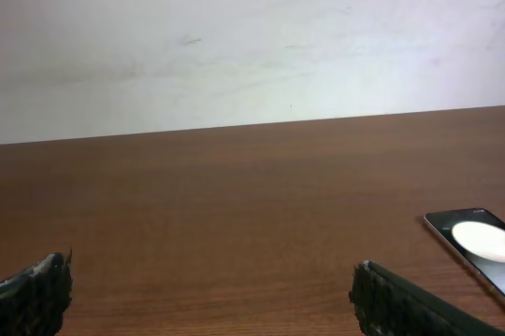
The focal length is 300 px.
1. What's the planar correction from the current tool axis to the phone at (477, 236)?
267 mm right and 127 mm down.
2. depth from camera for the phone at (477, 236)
309 mm.
